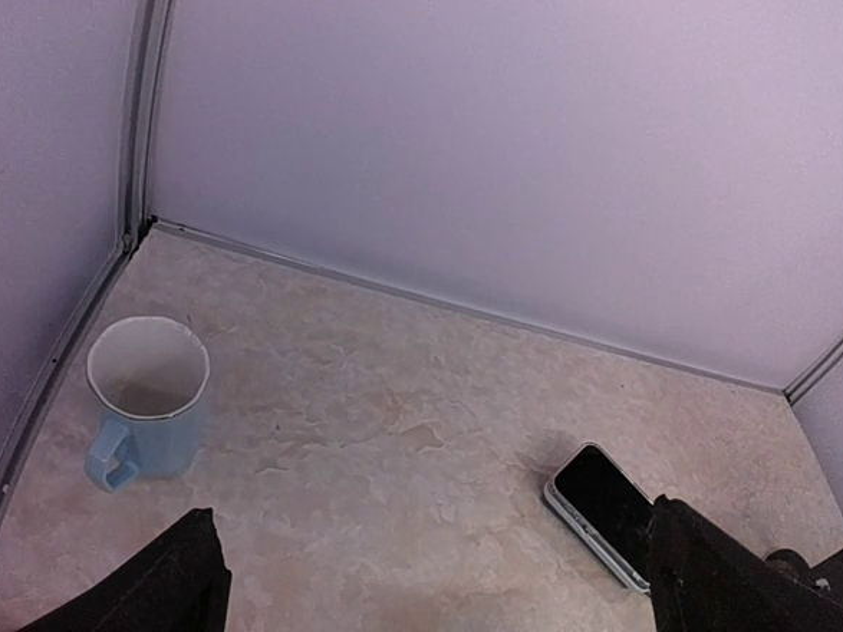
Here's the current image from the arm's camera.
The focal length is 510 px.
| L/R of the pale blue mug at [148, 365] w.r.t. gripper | left |
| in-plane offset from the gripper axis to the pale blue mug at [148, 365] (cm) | 20 left, 11 down |
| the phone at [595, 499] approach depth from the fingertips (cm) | 24 |
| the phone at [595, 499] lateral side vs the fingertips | right |
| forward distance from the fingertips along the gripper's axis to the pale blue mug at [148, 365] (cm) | 21 |
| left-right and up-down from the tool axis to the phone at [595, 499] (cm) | 16 right, 28 down |
